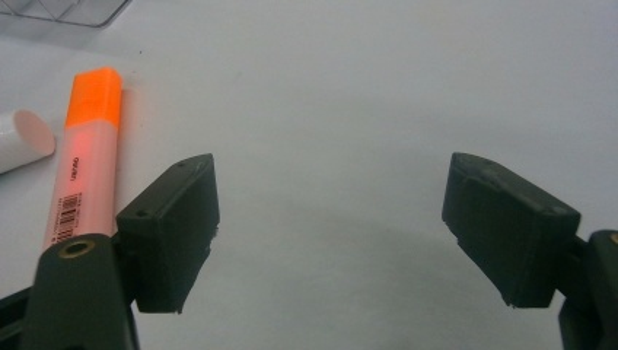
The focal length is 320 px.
What is the depth value of the surface at 59,257? (Unit: metres) Close to 0.063 metres.
Camera-to-surface at 22,197 range? (Unit: metres) It's roughly 0.161 metres from the lens.
distance camera the surface at 557,142
(Unit: metres) The surface at 557,142 sits about 0.140 metres away.
Of the two, the surface at 410,206 and the surface at 178,34, which is closest to the camera? Looks like the surface at 410,206.
Need depth of the surface at 563,88 from the camera. (Unit: metres) It's roughly 0.153 metres from the lens.
